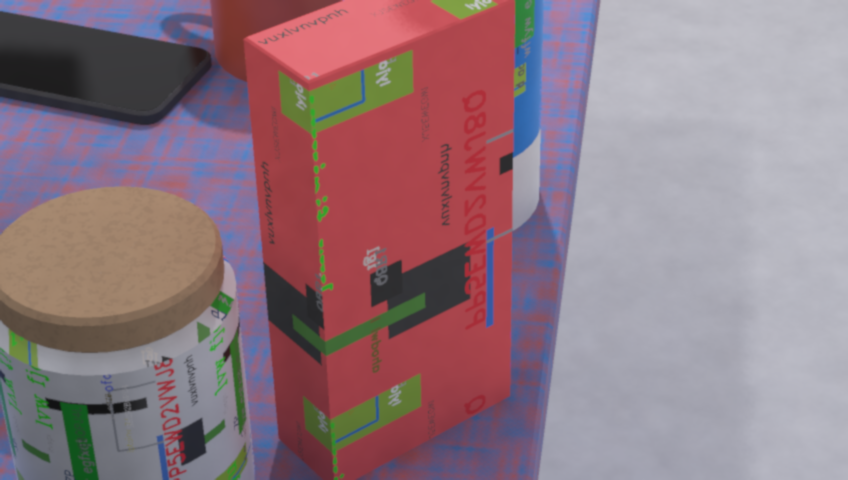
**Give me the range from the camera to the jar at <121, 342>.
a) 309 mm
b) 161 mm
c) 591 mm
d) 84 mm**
c)

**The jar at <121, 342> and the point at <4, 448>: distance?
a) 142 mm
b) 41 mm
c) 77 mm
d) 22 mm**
a)

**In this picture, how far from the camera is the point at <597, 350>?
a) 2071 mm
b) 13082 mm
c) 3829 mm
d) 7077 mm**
a)

